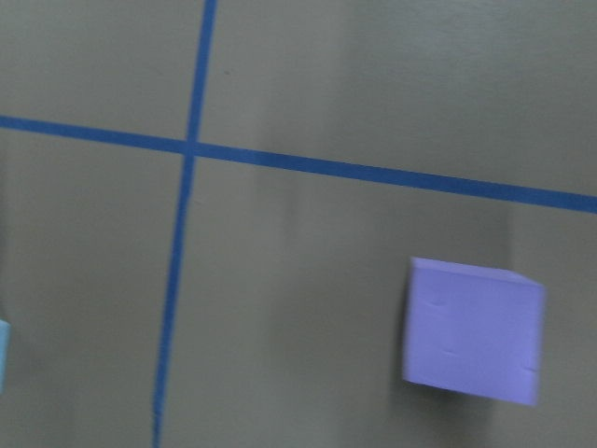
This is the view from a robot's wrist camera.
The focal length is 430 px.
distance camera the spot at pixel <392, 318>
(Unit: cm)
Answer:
28.0
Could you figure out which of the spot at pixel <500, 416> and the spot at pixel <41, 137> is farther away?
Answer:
spot at pixel <41, 137>
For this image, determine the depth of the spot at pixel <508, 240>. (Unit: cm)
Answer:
26.2
